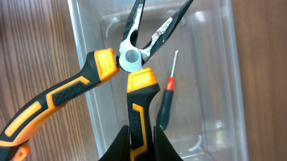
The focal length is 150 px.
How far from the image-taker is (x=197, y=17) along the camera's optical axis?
0.264 m

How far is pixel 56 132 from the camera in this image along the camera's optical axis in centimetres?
27.8

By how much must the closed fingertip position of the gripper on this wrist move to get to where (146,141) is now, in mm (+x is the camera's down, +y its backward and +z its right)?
(1, 10, 3)

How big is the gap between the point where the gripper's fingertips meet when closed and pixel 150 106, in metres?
0.181

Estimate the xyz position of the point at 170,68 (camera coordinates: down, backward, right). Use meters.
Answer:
(-0.022, -0.270, 0.052)

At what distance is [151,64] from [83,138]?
19.3cm

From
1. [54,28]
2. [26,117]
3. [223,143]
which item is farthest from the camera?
[223,143]

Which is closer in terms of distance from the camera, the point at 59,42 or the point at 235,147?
the point at 59,42

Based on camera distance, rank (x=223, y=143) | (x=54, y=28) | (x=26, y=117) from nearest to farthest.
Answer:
(x=26, y=117)
(x=54, y=28)
(x=223, y=143)

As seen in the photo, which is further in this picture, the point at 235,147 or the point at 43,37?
the point at 235,147

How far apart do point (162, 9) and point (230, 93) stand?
0.204 m

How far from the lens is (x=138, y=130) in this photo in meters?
0.086

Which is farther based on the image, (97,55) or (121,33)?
(121,33)

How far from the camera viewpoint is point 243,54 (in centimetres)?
27.2

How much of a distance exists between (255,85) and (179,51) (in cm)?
16.4

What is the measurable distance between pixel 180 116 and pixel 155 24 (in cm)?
17.9

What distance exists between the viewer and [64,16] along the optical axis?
0.854 feet

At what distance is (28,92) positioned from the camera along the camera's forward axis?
0.270m

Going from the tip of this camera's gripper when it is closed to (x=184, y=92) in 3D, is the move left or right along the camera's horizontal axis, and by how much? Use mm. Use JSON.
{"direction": "right", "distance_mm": 79}

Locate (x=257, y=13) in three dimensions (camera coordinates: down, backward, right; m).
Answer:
(-0.122, -0.266, 0.213)

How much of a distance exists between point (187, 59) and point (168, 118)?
0.113 metres

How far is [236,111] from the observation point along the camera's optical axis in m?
0.281

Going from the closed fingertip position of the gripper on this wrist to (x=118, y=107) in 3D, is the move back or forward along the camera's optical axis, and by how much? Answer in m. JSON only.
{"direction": "forward", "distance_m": 0.180}

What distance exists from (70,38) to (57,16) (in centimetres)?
4.5

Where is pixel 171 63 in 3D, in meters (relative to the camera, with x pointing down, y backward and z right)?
(-0.030, -0.269, 0.055)

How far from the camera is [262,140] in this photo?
28.7cm

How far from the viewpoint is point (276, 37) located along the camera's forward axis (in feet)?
0.888
